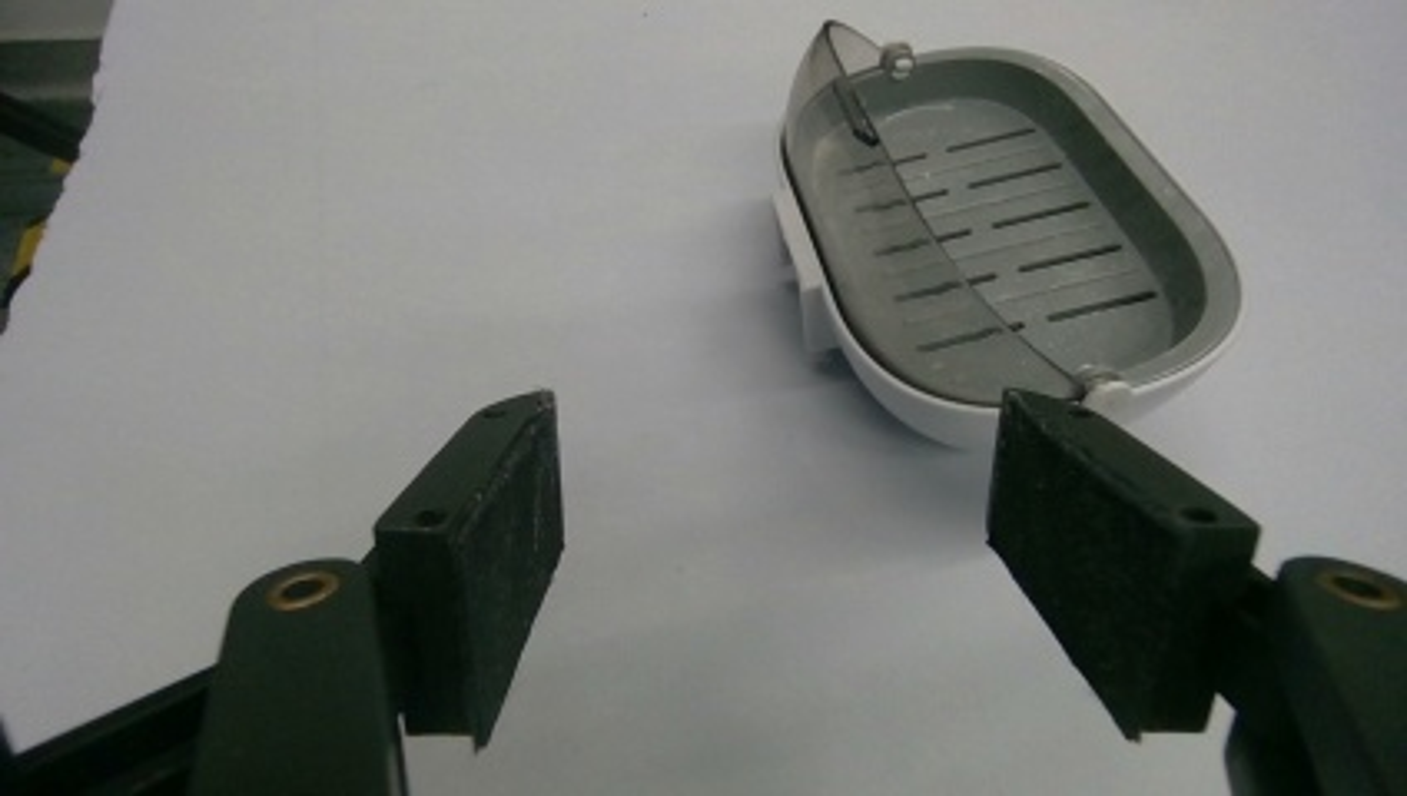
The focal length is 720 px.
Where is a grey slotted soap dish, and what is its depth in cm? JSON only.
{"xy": [1013, 260], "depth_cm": 18.0}
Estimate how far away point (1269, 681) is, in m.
0.063
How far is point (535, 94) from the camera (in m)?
0.265
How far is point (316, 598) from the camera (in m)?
0.064
